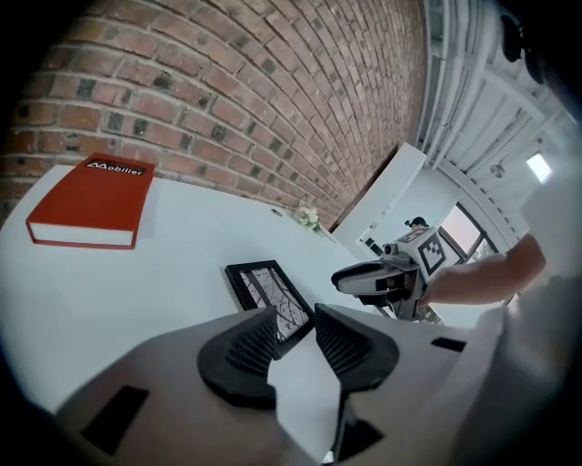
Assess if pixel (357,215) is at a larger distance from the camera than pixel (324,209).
yes
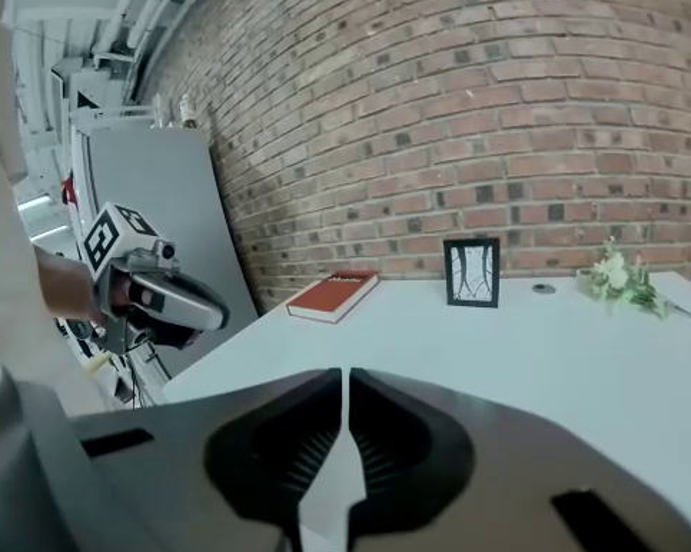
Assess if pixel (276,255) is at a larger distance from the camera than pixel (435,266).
yes
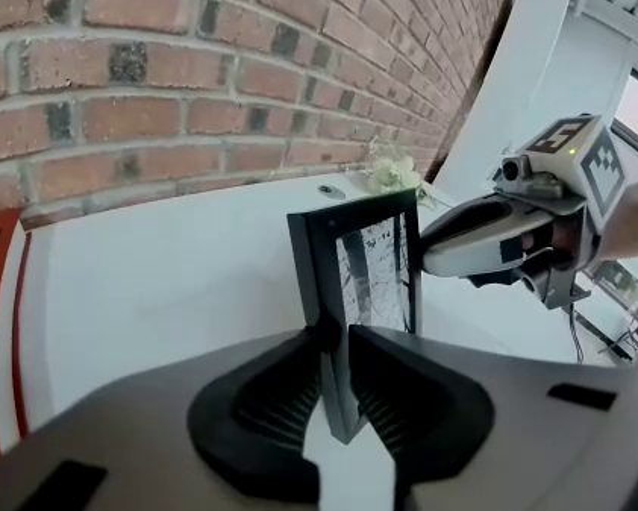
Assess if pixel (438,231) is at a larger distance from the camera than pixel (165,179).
no
